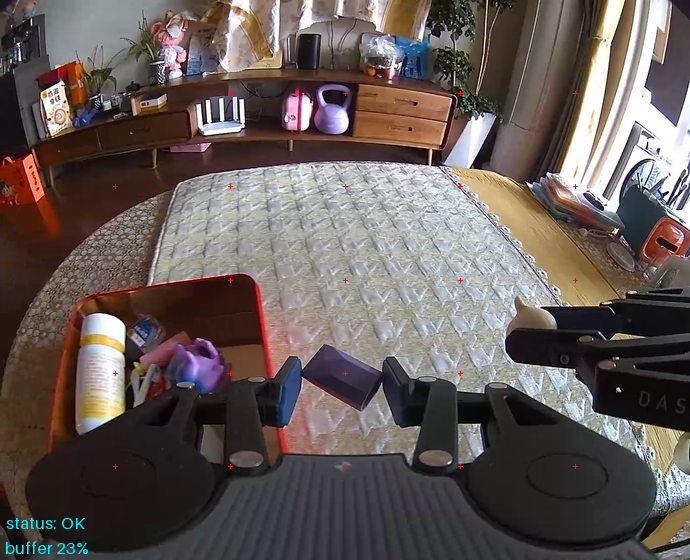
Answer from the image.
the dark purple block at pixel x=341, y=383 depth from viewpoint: 14cm
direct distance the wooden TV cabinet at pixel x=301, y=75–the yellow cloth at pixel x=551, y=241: 142cm
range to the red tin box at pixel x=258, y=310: 25cm
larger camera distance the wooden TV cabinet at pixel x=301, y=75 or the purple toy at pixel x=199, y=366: the wooden TV cabinet
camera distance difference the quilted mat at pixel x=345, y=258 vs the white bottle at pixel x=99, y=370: 20cm
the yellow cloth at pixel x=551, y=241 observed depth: 49cm
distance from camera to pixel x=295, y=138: 150cm
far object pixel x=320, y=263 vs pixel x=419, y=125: pixel x=419, y=125
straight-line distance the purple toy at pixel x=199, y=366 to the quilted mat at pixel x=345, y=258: 23cm
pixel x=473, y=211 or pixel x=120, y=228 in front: pixel x=120, y=228
